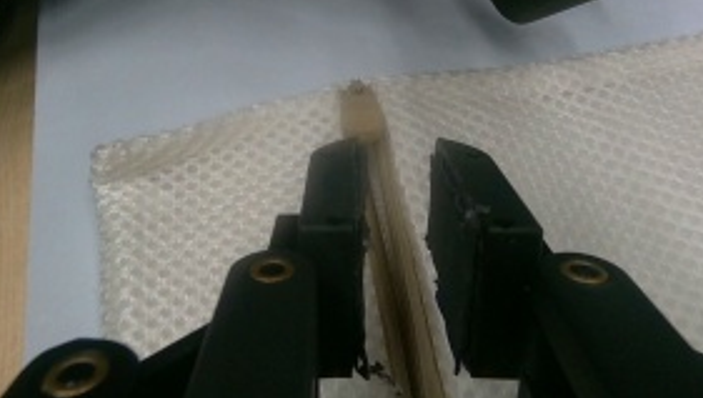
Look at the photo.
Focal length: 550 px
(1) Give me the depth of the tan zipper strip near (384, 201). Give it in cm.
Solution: 13.2
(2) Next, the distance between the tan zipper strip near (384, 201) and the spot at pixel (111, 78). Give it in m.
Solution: 0.098
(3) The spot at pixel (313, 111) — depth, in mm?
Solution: 152
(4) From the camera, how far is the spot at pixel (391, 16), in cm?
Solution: 17.9
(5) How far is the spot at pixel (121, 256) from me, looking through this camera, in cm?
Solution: 13.6
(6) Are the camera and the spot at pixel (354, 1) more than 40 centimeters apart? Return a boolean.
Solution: False
